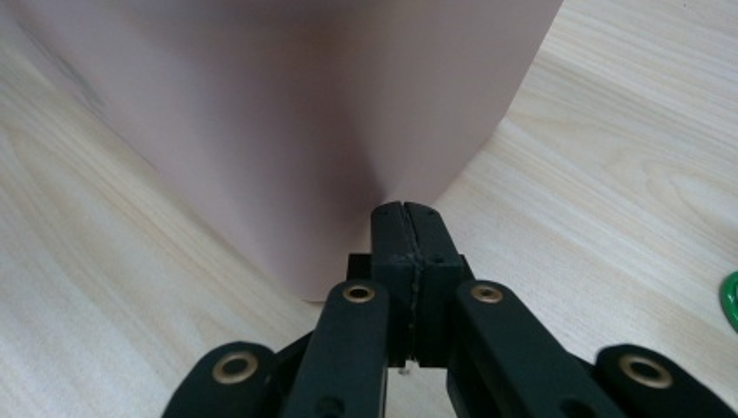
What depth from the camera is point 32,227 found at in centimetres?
15.7

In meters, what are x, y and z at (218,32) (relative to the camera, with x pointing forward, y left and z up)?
(0.053, 0.021, 0.025)

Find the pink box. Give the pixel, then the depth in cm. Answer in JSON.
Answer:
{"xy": [296, 112], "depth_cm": 6.4}

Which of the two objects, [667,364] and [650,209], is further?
[650,209]

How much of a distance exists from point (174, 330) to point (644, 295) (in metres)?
0.187

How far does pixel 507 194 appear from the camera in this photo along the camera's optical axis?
179mm

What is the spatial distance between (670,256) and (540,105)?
0.099 m

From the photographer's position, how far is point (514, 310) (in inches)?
2.61

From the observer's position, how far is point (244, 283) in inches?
5.85

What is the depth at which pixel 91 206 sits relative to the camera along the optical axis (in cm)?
16.4

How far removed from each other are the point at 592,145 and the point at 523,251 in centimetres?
8.1

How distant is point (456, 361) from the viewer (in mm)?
75

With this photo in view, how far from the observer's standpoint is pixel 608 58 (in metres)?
0.238

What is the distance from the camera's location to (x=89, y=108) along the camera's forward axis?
0.179 metres

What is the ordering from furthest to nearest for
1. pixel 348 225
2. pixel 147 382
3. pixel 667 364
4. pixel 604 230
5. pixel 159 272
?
pixel 604 230, pixel 159 272, pixel 147 382, pixel 348 225, pixel 667 364

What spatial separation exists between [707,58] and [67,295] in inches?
14.62

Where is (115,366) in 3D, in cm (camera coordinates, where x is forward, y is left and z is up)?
(13.2, 8.9, -5.6)

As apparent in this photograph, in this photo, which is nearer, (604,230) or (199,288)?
(199,288)
